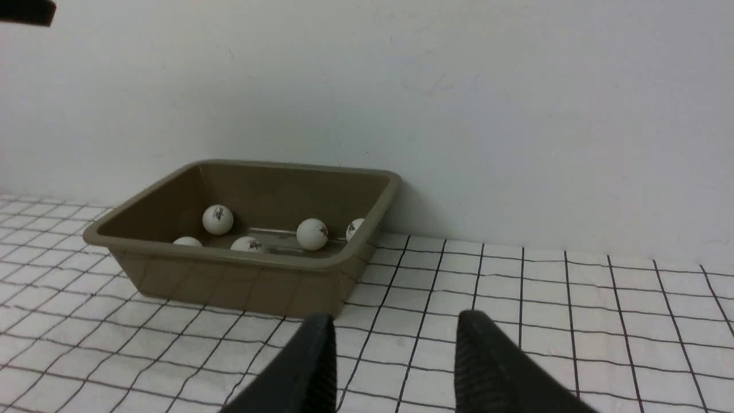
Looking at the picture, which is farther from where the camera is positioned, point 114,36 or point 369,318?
point 114,36

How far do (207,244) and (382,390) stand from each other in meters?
0.345

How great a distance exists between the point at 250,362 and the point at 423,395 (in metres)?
0.164

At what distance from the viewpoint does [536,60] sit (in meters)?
0.539

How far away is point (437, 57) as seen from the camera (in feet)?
1.858

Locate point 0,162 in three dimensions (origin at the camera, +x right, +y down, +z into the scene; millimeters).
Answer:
(-614, -86, 848)

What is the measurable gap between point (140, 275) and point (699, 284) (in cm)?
59.9

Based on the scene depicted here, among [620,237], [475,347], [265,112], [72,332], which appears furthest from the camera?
[265,112]

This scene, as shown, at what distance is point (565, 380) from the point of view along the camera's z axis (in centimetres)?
44.7

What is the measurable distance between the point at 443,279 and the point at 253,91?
0.330 m

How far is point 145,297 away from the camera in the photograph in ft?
1.936

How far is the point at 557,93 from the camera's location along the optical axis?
547 mm

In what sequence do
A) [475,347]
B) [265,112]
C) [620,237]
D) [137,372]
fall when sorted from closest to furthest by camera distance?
[475,347] → [137,372] → [620,237] → [265,112]

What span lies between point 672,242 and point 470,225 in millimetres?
225

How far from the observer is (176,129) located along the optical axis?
71.4cm

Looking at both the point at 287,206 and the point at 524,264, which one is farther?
the point at 287,206

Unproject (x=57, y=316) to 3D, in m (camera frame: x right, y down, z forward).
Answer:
(-0.348, 0.109, 0.567)

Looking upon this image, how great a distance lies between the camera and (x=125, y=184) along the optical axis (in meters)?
0.789

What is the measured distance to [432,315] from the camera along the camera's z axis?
53.4 cm

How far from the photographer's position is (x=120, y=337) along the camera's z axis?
1.737 ft

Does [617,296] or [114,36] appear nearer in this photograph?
[617,296]

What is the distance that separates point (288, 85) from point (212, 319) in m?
0.290

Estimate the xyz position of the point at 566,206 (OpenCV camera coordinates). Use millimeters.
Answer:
(218, -10, 603)
